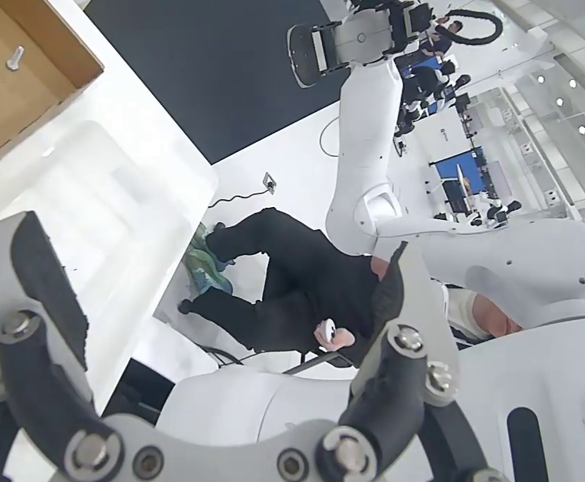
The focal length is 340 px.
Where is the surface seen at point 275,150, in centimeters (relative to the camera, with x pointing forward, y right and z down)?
(254.1, -12.3, -67.3)

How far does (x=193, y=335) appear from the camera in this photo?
1417 millimetres

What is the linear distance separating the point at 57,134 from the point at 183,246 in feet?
0.87

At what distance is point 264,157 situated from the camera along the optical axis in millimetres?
2366

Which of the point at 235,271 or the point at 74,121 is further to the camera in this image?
the point at 235,271

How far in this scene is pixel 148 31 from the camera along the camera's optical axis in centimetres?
107.0

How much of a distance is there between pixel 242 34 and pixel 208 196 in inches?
27.09

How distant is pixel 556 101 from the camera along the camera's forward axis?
600.4 cm

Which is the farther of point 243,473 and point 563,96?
point 563,96

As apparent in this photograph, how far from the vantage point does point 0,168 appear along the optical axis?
1.101ft

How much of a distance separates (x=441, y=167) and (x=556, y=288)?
6.23m

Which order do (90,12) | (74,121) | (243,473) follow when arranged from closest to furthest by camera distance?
1. (243,473)
2. (74,121)
3. (90,12)

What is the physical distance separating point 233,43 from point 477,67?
6.57m

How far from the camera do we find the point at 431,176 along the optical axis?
6.19 metres

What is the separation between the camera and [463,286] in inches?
21.23

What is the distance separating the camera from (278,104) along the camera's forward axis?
120.9 cm

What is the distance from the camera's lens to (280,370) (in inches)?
72.12

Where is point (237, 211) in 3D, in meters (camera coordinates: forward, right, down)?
(1.929, -0.308, -0.170)

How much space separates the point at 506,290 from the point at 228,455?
49.5 cm

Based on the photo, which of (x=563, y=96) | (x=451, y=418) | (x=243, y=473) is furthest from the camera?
(x=563, y=96)

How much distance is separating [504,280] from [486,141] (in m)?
6.64

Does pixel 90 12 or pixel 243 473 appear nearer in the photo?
pixel 243 473

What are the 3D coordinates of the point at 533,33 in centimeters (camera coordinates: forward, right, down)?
(582.5, 383.7, -330.6)
